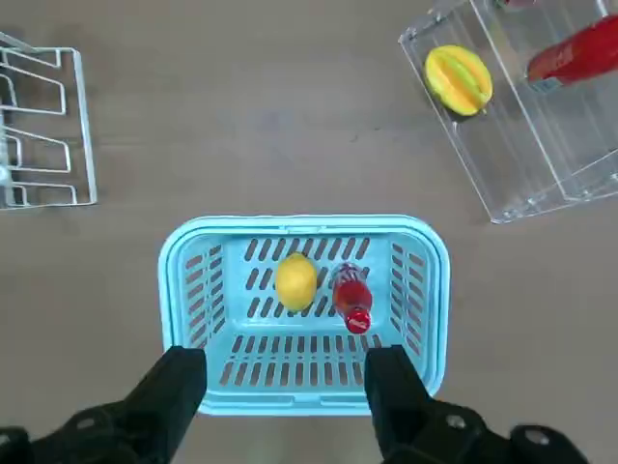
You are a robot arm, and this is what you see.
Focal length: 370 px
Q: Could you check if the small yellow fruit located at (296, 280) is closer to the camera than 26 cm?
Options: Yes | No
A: No
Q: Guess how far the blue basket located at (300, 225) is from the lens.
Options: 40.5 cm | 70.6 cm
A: 40.5 cm
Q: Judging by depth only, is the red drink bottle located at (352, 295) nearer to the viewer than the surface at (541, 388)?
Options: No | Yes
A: Yes
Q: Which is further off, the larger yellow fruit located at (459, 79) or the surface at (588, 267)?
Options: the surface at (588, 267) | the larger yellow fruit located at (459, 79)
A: the surface at (588, 267)
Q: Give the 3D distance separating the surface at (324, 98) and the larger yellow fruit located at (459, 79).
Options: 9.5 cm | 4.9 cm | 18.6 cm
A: 18.6 cm
